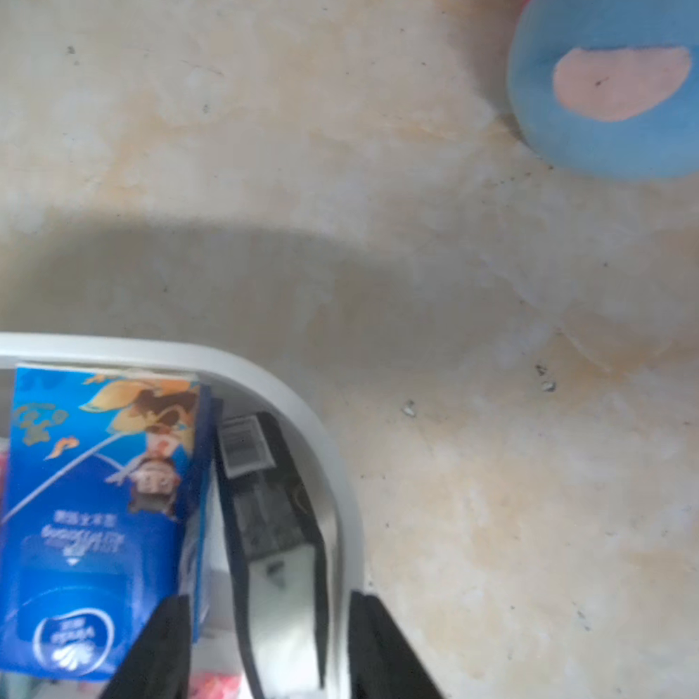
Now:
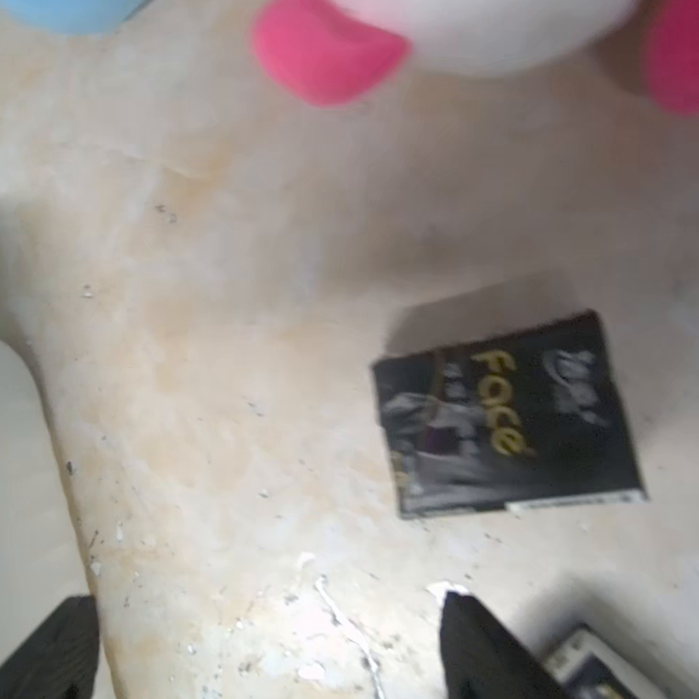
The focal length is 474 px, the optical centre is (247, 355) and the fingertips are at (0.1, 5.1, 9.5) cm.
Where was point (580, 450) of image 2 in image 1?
out of view
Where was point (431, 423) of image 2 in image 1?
out of view
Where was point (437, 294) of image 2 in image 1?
out of view
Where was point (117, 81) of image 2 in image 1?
[533, 215]
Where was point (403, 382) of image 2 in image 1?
out of view
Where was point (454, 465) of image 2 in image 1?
out of view
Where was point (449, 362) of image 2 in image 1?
out of view
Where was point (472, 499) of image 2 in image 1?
out of view
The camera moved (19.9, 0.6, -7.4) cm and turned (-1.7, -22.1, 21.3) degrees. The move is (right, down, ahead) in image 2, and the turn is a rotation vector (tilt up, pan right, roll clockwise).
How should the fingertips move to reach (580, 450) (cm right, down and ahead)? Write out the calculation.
Same point in image 1: out of view, so can't triangulate
Depth ≈ 12.1 cm
Right of the camera = (x - centre x) · depth / focal length = (580 - 247) · 12.1 / 474 = 8.5 cm
Down from the camera = (y - centre y) · depth / focal length = (450 - 355) · 12.1 / 474 = 2.4 cm
Offset = (right, down, depth) - fingertips = (8.5, 2.4, 12.1) - (0.1, 5.1, 9.5) = (8.4, -2.7, 2.6) cm
Between the fingers? no
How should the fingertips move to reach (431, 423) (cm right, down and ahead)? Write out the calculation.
Same point in image 1: out of view, so can't triangulate
Depth ≈ 13.7 cm
Right of the camera ≈ 5.3 cm
Down from the camera ≈ 1.8 cm
Offset = (right, down, depth) - fingertips = (5.3, 1.8, 13.7) - (0.1, 5.1, 9.5) = (5.2, -3.3, 4.2) cm
Between the fingers? no
